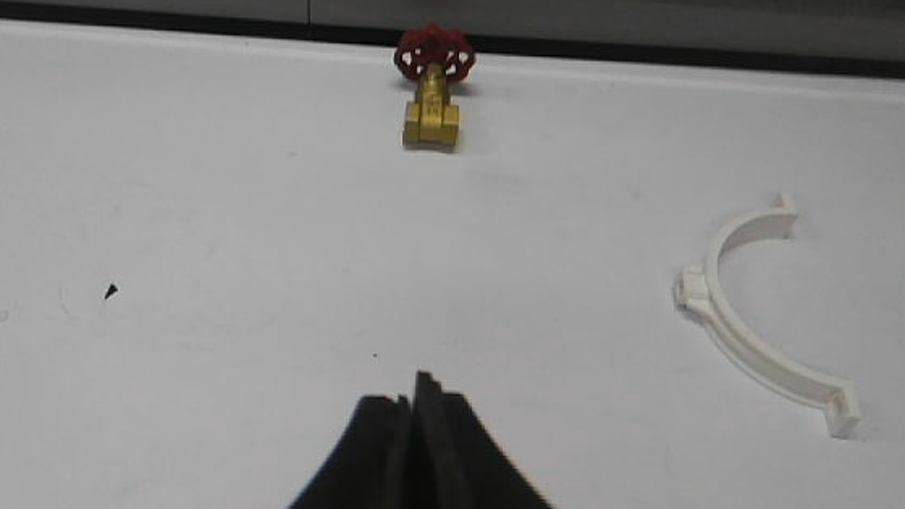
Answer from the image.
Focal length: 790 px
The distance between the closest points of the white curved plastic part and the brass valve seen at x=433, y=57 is 15.6 centimetres.
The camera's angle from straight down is 42 deg.
